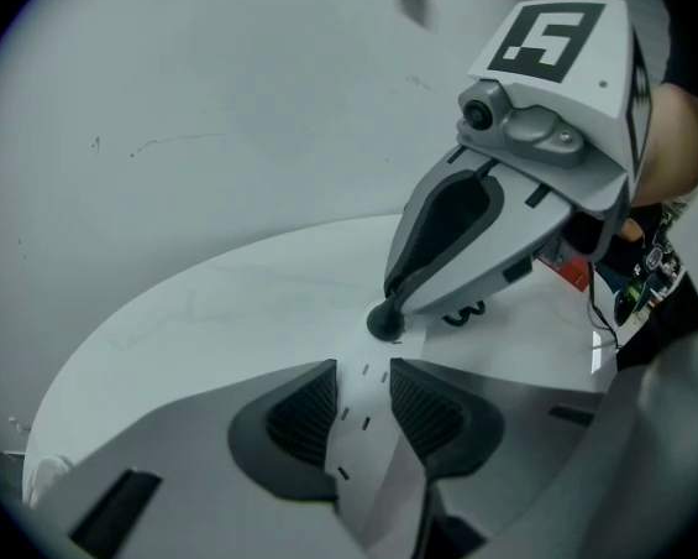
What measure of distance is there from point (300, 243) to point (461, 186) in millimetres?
252

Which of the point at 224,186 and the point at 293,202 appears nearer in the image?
the point at 224,186

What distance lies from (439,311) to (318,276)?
0.162m

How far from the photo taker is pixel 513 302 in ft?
0.635

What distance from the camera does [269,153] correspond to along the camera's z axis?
24.4 cm

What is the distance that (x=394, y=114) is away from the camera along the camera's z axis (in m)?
0.297

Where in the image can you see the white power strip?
(367, 416)

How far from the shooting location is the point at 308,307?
0.191m

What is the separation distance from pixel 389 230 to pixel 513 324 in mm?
262

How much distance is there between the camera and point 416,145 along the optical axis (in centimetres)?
36.7

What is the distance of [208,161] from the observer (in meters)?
0.203

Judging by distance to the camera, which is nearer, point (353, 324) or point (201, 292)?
point (353, 324)

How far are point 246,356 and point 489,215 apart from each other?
195 millimetres

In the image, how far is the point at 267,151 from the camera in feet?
0.788

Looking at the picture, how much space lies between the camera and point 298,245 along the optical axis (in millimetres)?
292

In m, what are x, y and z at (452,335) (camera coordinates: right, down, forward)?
(0.096, 0.053, 0.157)

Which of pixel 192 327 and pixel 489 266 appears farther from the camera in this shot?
pixel 192 327

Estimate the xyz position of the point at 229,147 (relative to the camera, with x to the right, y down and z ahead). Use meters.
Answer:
(-0.176, -0.188, 0.208)
